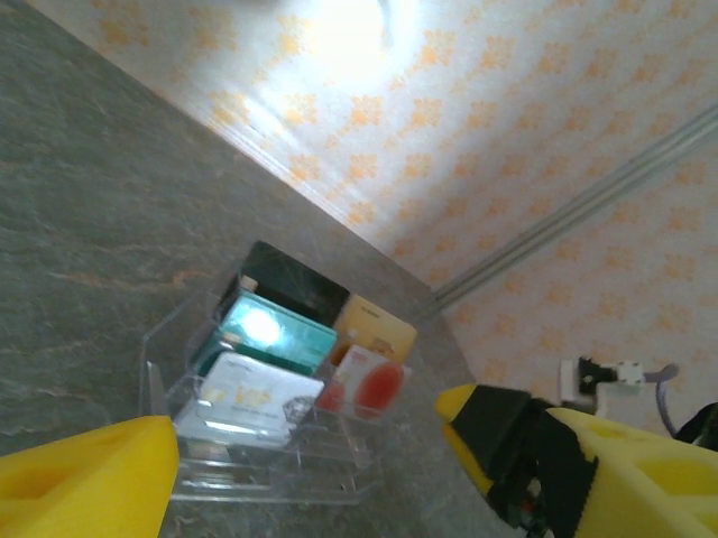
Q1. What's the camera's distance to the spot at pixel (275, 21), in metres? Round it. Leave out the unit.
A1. 0.51

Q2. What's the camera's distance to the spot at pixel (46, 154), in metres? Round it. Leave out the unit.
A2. 0.33

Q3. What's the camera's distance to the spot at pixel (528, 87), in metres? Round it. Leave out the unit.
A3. 0.67

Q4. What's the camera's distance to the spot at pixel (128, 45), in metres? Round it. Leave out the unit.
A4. 0.48

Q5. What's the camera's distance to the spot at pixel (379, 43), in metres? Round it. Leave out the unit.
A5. 0.56

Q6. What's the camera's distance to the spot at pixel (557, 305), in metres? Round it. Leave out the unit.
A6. 0.86

